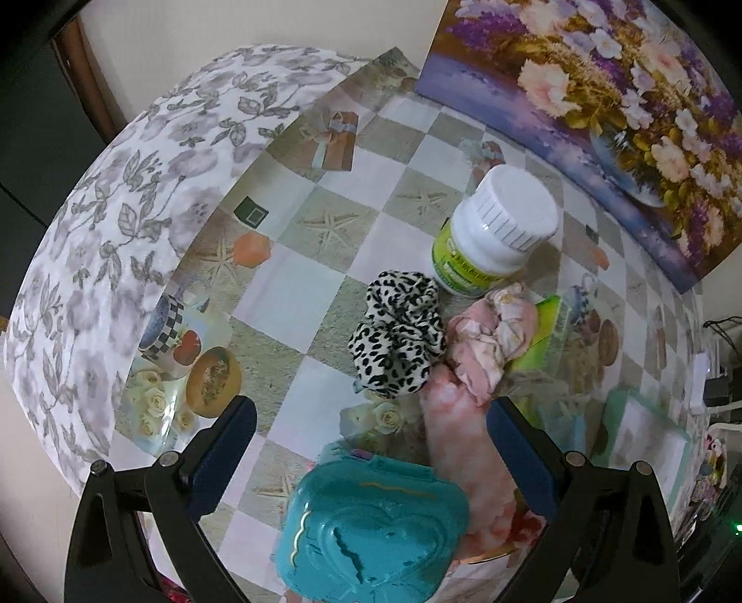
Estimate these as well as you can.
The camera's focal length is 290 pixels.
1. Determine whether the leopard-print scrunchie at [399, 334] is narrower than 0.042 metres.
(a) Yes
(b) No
(b)
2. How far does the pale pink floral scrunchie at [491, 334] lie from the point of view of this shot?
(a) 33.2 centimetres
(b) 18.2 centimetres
(b)
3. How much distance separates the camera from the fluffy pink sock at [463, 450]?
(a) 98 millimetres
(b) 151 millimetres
(b)
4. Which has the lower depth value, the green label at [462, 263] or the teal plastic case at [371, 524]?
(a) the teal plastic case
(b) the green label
(a)
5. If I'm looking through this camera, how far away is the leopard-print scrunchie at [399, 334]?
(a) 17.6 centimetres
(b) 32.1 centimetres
(a)
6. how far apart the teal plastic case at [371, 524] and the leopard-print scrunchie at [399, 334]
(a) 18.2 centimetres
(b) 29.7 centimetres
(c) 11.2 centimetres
(c)
